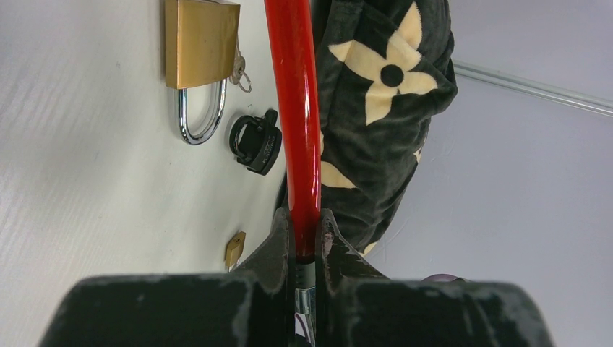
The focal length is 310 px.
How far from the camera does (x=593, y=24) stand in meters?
0.709

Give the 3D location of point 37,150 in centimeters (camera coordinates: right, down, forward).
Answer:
(-11.9, -1.1, 13.4)

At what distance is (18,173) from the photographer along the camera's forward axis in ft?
0.428

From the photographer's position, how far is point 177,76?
7.29 inches

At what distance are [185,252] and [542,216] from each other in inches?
35.08

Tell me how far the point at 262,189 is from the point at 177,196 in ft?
0.662

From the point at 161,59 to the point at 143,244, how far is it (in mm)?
132

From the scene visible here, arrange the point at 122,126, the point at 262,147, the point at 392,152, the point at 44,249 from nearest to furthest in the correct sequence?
1. the point at 44,249
2. the point at 122,126
3. the point at 262,147
4. the point at 392,152

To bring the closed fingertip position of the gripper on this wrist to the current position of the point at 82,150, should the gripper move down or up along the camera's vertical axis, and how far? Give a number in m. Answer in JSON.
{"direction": "up", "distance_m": 0.031}

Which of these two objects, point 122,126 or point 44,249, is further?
point 122,126

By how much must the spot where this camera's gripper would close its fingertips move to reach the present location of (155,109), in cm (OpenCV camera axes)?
(-9.6, -5.9, 4.6)

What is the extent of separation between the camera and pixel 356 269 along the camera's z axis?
0.259 feet

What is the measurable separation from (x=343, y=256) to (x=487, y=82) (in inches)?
37.91

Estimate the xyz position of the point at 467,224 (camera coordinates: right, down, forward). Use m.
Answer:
(0.421, 0.135, 0.838)

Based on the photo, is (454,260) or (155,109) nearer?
(155,109)

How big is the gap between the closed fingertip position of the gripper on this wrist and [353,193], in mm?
393

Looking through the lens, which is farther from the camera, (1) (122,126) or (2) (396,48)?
(2) (396,48)

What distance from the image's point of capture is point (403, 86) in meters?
0.425

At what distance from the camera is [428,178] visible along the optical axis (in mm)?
867

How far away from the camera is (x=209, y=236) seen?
32.9cm

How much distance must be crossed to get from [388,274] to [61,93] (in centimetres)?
84.5

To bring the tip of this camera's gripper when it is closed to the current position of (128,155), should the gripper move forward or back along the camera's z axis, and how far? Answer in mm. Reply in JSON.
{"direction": "forward", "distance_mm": 37}

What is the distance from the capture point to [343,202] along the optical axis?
0.544 metres

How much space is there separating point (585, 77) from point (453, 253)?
0.566 metres

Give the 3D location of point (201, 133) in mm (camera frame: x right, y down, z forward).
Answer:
(-85, -32, 242)

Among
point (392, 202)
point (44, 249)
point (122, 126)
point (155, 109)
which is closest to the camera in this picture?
point (44, 249)

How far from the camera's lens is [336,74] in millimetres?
416
